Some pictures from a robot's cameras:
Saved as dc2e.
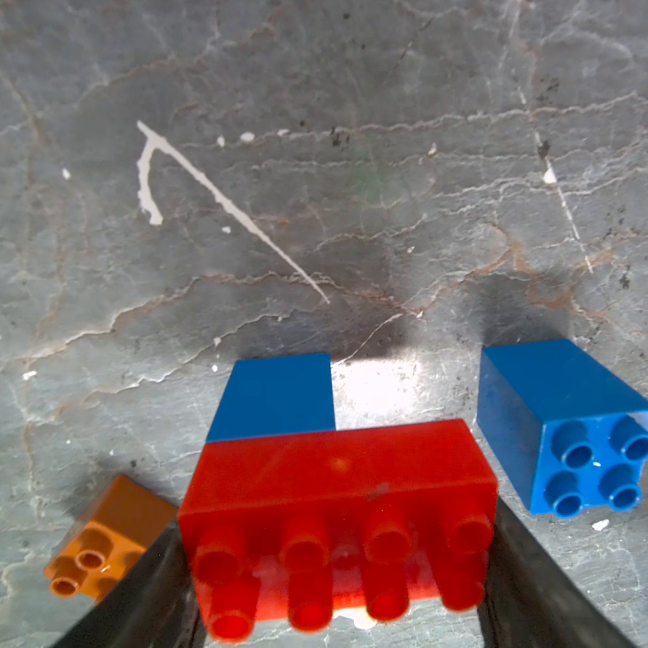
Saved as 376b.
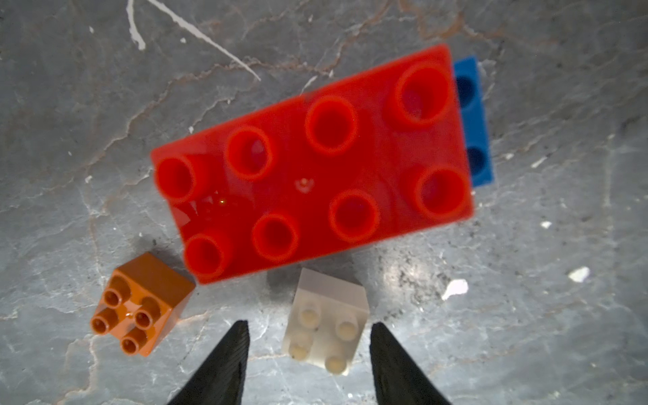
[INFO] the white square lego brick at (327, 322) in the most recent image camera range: 9.5 cm
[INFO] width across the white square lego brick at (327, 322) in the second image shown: 3.1 cm
